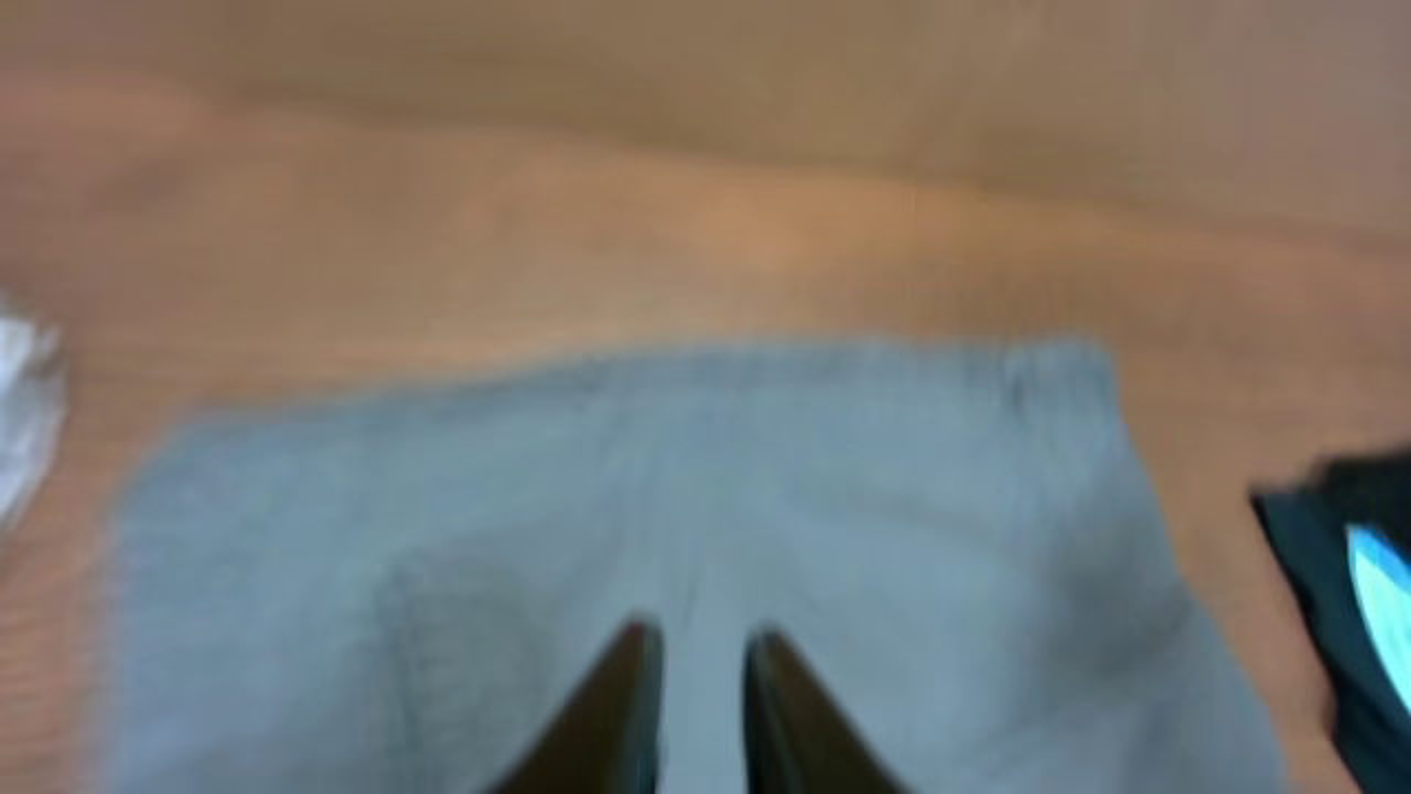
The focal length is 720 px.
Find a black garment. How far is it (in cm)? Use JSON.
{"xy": [1359, 488], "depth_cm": 49.9}
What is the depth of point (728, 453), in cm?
38.6
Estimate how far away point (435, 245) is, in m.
0.39
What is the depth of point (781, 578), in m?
0.37
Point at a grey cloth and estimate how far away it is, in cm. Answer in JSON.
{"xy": [393, 550], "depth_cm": 32.3}
